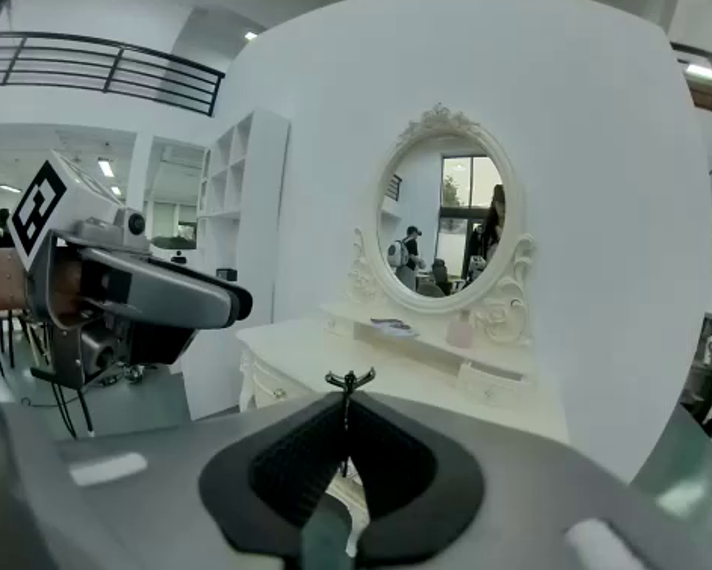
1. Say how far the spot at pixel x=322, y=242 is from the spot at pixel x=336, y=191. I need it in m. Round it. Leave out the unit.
0.26
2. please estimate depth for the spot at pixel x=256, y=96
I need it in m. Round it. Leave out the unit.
1.64
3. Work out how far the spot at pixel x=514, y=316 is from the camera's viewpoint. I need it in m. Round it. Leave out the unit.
0.58
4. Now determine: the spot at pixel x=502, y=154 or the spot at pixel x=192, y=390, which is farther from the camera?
spot at pixel x=192, y=390
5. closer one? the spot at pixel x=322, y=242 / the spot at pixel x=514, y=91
spot at pixel x=514, y=91
